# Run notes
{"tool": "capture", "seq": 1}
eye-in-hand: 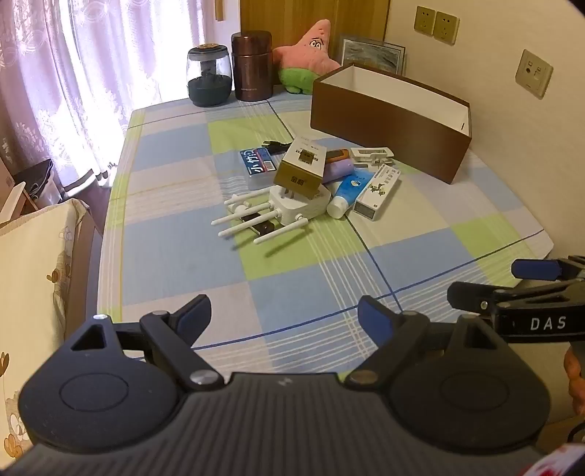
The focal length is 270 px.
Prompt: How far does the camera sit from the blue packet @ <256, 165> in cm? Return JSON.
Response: {"value_cm": 45.0}

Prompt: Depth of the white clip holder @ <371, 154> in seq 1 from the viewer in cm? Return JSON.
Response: {"value_cm": 47.2}

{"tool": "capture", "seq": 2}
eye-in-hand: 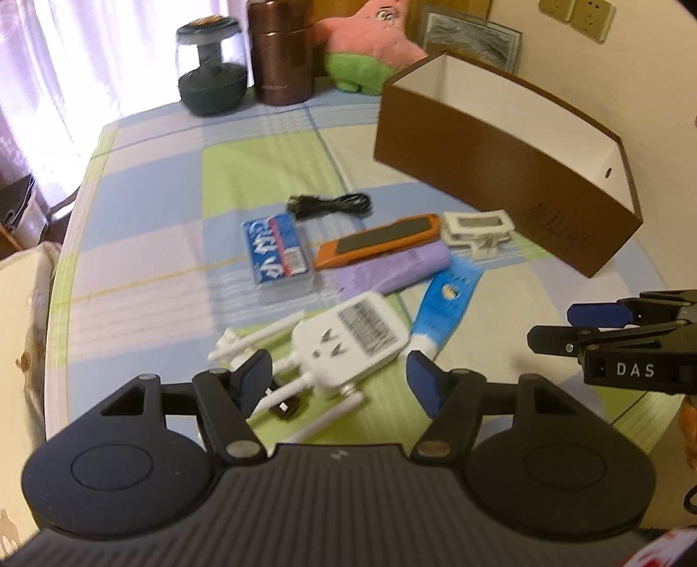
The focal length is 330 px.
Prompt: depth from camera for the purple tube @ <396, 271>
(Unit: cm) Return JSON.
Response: {"value_cm": 30.2}

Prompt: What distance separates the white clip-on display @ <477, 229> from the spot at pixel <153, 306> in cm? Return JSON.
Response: {"value_cm": 34.2}

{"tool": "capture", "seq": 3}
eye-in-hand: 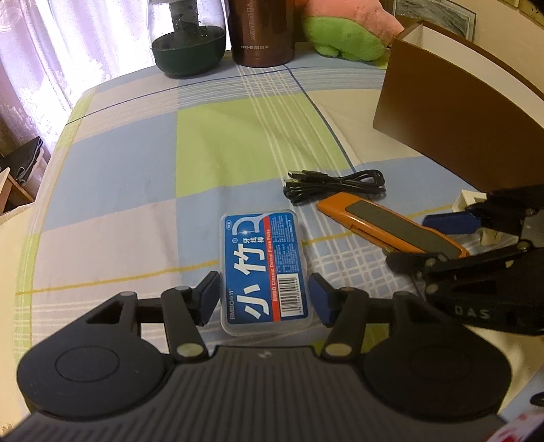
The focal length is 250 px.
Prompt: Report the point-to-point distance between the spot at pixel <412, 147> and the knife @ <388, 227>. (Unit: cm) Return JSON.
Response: {"value_cm": 13.7}

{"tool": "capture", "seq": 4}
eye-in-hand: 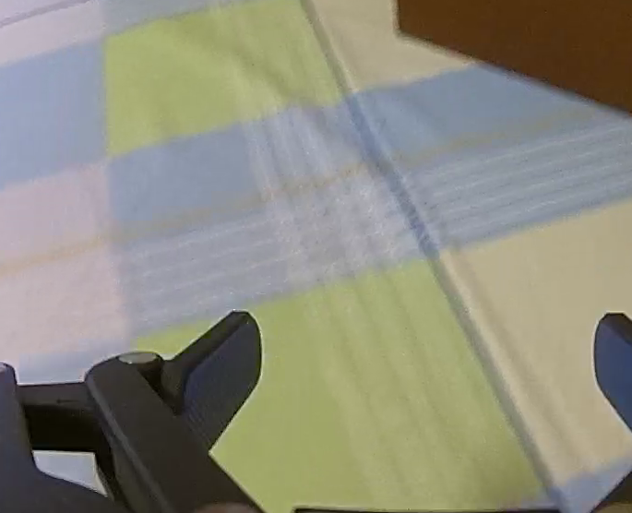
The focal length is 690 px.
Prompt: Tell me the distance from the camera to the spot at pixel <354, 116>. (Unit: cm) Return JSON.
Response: {"value_cm": 45.4}

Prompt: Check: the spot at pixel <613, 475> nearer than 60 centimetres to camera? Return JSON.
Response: {"value": true}

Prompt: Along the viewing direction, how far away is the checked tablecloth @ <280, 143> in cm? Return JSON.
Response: {"value_cm": 44.8}

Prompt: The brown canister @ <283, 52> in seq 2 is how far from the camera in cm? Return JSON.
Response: {"value_cm": 41.5}

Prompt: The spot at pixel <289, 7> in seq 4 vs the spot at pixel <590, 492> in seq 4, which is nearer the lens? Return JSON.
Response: {"value": "spot at pixel <590, 492> in seq 4"}

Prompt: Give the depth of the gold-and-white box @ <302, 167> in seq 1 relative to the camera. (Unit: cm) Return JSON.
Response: {"value_cm": 35.1}

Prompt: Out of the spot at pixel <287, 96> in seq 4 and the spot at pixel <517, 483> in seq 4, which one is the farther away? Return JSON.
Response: {"value": "spot at pixel <287, 96> in seq 4"}

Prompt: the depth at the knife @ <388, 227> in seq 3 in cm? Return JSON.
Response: {"value_cm": 18.0}

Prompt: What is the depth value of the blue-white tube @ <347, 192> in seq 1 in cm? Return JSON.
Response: {"value_cm": 42.6}

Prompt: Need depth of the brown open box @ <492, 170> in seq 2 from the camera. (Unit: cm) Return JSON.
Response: {"value_cm": 32.5}

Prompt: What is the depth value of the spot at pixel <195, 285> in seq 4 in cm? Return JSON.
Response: {"value_cm": 39.0}

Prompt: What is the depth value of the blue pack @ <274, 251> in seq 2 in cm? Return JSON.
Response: {"value_cm": 29.2}

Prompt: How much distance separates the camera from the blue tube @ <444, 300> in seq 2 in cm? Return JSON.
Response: {"value_cm": 29.7}

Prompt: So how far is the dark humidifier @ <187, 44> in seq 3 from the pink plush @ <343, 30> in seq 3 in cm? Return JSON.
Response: {"value_cm": 24.6}

